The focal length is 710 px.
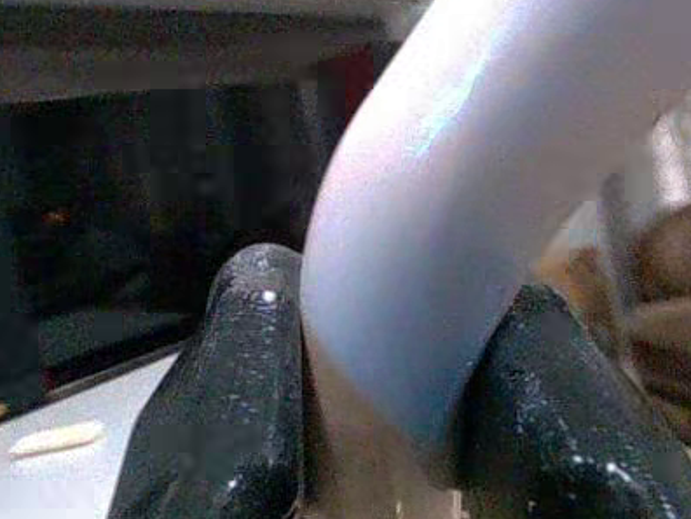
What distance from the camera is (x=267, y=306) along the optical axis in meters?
0.07

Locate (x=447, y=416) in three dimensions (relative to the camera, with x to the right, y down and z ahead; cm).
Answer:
(1.0, 1.5, 7.1)

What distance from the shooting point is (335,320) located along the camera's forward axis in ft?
0.22

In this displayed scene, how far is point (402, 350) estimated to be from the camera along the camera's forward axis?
0.07 meters

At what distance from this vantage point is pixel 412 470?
0.07 m

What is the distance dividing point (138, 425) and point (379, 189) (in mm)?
30

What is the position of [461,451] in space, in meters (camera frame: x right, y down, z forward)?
(0.012, 0.020, 0.075)

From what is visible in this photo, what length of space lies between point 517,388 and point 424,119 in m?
0.03

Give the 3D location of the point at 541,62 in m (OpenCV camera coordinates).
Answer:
(0.017, -0.017, 0.060)

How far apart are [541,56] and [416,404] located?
1.34 inches

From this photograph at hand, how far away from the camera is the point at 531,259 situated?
0.224 ft

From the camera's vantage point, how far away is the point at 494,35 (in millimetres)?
61

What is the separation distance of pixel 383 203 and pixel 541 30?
0.066 feet

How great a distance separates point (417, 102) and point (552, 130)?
0.47 inches

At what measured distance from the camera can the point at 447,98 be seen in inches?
2.45

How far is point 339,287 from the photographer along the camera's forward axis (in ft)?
0.22

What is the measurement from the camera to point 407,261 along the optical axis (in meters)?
0.07
